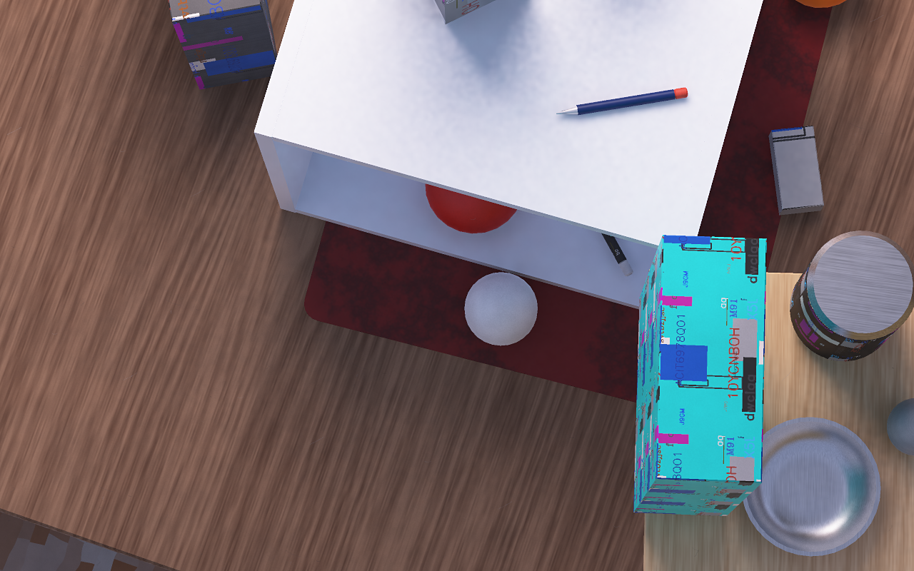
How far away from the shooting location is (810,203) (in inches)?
88.18

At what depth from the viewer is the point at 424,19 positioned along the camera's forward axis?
200.1 centimetres

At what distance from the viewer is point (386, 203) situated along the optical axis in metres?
2.252

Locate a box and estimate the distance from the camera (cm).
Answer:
(796,170), 224.4 cm

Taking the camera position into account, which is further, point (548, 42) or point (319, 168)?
point (319, 168)

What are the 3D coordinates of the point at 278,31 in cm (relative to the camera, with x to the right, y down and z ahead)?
(-14.5, -20.7, 229.1)

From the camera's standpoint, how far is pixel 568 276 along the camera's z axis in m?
2.242

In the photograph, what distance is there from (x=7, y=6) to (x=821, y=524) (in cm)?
81.5

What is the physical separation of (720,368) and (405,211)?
57.8 centimetres

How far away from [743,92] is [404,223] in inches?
11.68

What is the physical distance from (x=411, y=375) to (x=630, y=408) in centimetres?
17.7

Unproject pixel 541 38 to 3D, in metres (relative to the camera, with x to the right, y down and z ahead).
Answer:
(0.060, -0.176, 1.998)

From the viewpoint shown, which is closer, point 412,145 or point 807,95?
point 412,145

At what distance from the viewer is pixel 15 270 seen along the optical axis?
7.412 ft

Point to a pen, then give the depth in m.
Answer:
[627, 101], 1.983 m

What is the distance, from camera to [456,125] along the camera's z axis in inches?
78.27

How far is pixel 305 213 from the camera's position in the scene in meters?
2.258

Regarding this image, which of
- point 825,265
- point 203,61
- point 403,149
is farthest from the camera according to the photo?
point 203,61

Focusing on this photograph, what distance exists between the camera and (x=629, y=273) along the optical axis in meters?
2.234
